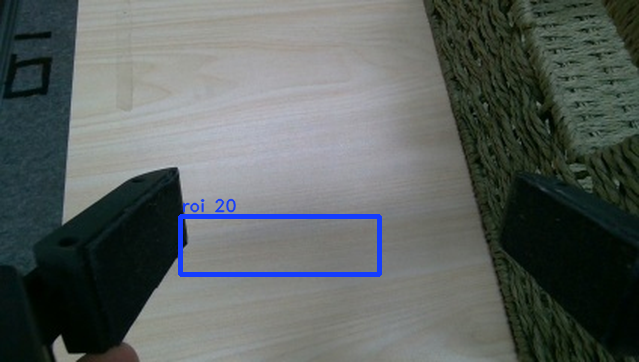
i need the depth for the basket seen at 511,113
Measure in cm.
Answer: It's roughly 15.7 cm from the lens.
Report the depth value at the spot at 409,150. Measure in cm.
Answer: The spot at 409,150 sits about 20.1 cm away.
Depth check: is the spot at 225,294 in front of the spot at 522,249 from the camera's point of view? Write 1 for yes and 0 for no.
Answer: 0
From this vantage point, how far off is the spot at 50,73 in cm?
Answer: It's about 102.0 cm away.
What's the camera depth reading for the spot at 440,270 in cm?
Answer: Around 18.0 cm.
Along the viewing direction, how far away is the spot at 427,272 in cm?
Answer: 17.9 cm from the camera.
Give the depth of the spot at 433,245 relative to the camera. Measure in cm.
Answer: 18.4 cm.
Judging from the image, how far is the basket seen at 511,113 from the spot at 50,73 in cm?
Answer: Approximately 131.2 cm.
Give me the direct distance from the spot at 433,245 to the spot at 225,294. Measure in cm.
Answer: Roughly 11.7 cm.
